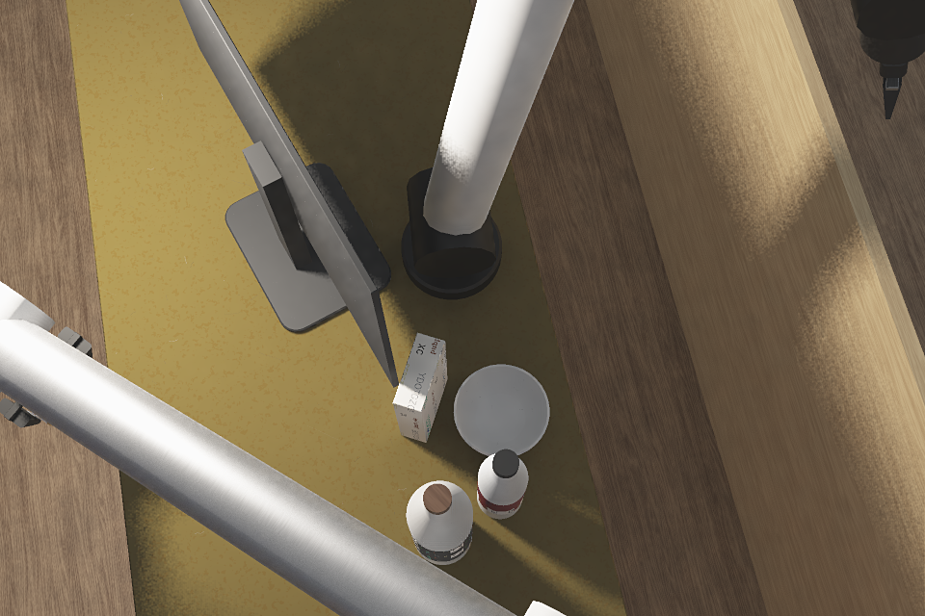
Question: Let me know the depth of the bowl at (501, 410). Answer in m.
Answer: 1.46 m

Question: Let me know the depth of the bottle at (440, 522). Answer in m.
Answer: 1.18 m

Question: Let me know the depth of the box at (421, 387). Answer in m.
Answer: 1.29 m

Question: Let me know the depth of the spot at pixel (520, 144). Answer in m.
Answer: 2.29 m

